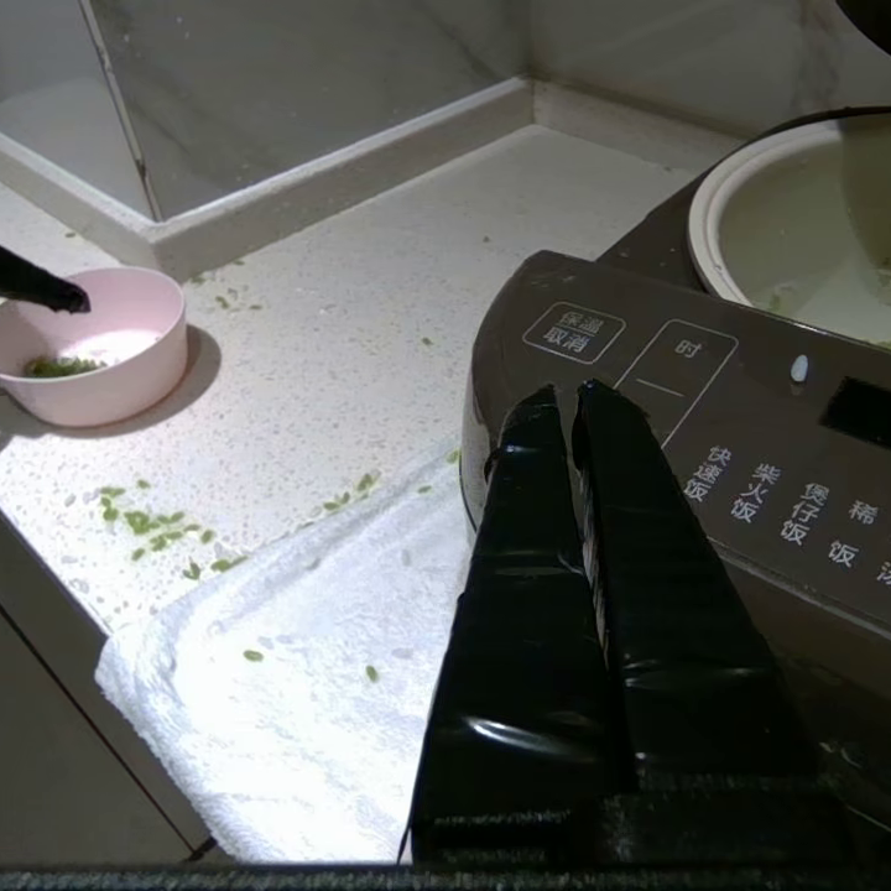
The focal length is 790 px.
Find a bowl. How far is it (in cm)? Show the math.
Location: (15, 342)
Endpoints: (1, 386), (184, 312)
Span in the image = sqrt((184 - 1)^2 + (386 - 312)^2) = 197 px
Real span: about 11.1 cm
Distance = focal length * real span / span in the image = 790 * 11.1 / 197 = 44.5 cm
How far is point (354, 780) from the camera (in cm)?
30.5
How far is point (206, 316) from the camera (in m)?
0.552
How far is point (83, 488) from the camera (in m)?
0.433
